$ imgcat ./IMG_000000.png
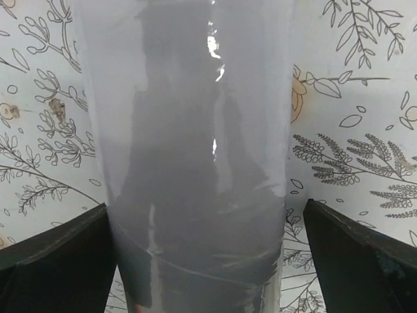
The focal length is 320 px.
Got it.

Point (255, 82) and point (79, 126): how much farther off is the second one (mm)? by 54 mm
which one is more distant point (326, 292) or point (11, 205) Point (11, 205) is the farther one.
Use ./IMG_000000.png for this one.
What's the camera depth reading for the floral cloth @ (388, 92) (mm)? The depth is 124 mm.
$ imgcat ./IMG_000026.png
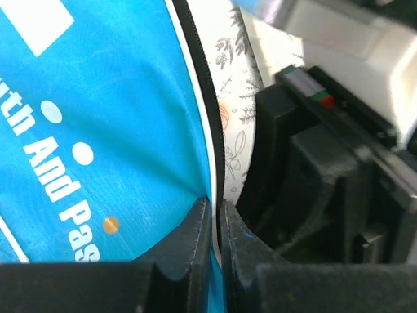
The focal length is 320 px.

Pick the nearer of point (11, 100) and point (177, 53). Going with point (177, 53).
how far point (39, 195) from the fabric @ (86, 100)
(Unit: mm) approx 59 mm
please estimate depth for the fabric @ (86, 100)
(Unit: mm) It's roughly 159 mm from the lens.
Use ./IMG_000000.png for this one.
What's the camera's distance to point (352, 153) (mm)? Somewhere near 136 mm.
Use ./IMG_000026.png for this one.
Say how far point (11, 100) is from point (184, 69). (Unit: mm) Approximately 98 mm.
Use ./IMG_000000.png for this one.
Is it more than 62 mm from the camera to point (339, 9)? Yes
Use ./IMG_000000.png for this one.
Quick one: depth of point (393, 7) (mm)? I'd say 114 mm.
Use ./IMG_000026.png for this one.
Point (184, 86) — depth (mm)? 141 mm.
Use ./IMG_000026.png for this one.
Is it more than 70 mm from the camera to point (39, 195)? Yes
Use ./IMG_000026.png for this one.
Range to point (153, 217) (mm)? 158 mm from the camera.
